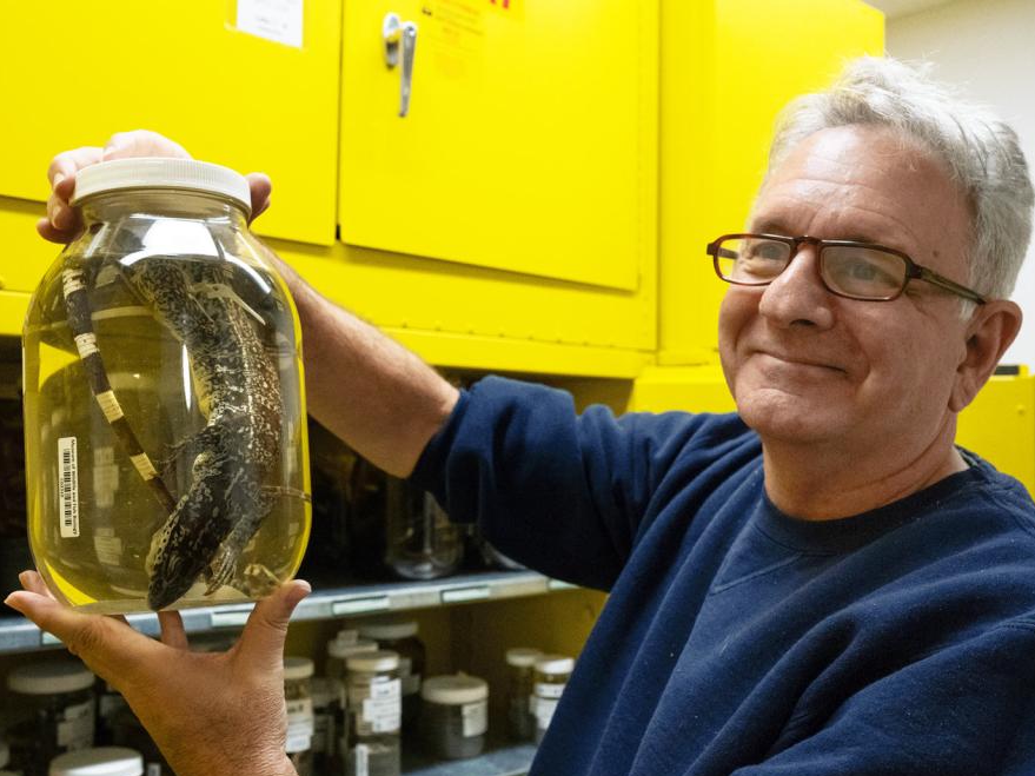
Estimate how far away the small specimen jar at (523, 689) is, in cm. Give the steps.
Opposite edges: (524, 647), (512, 739)
True size: about 19.8 cm
Size in the image = sqrt((524 - 512)^2 + (739 - 647)^2) = 93 px
Focal length: about 960 px
Depth = focal length * true size / size in the image = 960 * 19.8 / 93 = 204.4 cm
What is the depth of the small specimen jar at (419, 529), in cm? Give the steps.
Opposite edges: (410, 483), (410, 581)
True size: about 18.5 cm
Size in the image = 581 - 483 = 98 px
Depth = focal length * true size / size in the image = 960 * 18.5 / 98 = 181.2 cm
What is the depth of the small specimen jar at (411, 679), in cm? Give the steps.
Opposite edges: (366, 623), (414, 734)
True size: about 25.0 cm
Size in the image = sqrt((414 - 366)^2 + (734 - 623)^2) = 121 px
Depth = focal length * true size / size in the image = 960 * 25.0 / 121 = 198.3 cm
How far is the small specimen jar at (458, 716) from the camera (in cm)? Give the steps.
Opposite edges: (455, 673), (455, 760)
True size: about 17.2 cm
Size in the image = 760 - 673 = 87 px
Depth = focal length * true size / size in the image = 960 * 17.2 / 87 = 189.8 cm
